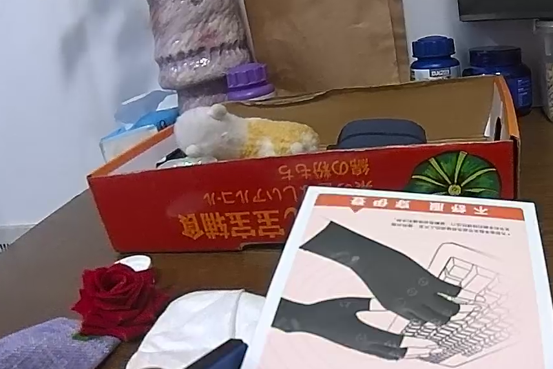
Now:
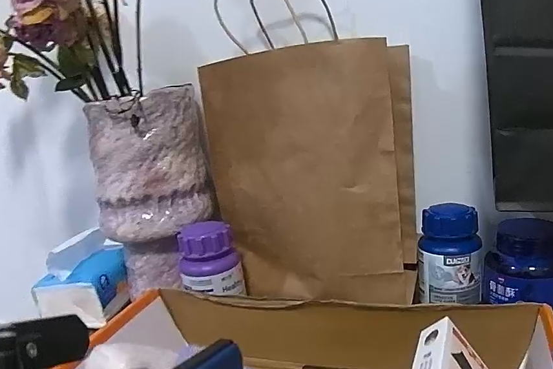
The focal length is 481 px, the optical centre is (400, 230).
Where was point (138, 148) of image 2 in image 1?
[194, 13]
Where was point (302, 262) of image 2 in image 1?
[322, 85]
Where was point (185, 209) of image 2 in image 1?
[230, 57]
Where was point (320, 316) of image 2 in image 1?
[338, 102]
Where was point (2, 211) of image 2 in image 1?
[55, 113]
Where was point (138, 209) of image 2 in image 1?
[194, 58]
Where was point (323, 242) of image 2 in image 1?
[338, 66]
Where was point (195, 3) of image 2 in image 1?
out of view
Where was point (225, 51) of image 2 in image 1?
out of view
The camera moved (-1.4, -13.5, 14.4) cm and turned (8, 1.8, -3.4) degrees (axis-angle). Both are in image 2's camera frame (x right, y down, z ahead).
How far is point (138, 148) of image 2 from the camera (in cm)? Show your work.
Same point in image 1: (194, 13)
Lens distortion: too large to triangulate
Estimated depth: about 40.0 cm
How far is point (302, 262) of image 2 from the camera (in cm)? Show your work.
Same point in image 1: (322, 85)
Lens distortion: too large to triangulate
Estimated depth: about 44.8 cm
